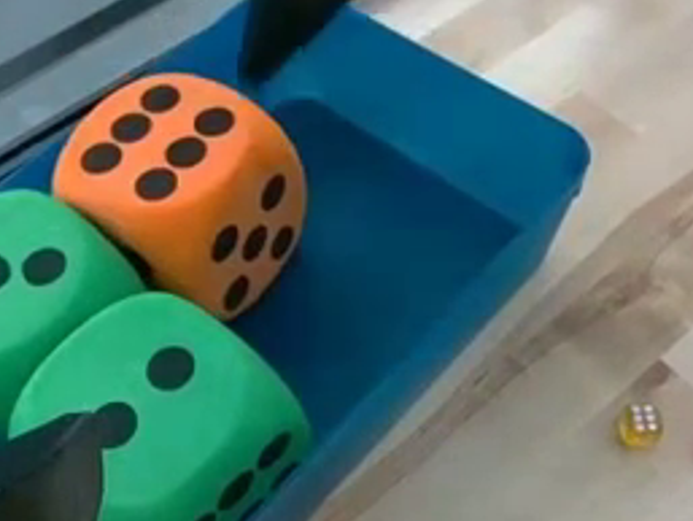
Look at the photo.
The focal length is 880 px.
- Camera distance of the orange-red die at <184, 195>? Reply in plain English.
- The orange-red die at <184, 195> lies at roughly 33.5 centimeters from the camera.
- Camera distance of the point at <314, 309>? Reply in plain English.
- The point at <314, 309> lies at roughly 40.2 centimeters from the camera.
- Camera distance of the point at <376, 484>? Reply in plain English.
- The point at <376, 484> lies at roughly 35.3 centimeters from the camera.
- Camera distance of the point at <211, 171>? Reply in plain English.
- The point at <211, 171> lies at roughly 34.1 centimeters from the camera.
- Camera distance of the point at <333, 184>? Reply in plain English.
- The point at <333, 184> lies at roughly 44.2 centimeters from the camera.
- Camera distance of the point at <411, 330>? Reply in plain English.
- The point at <411, 330> lies at roughly 39.2 centimeters from the camera.
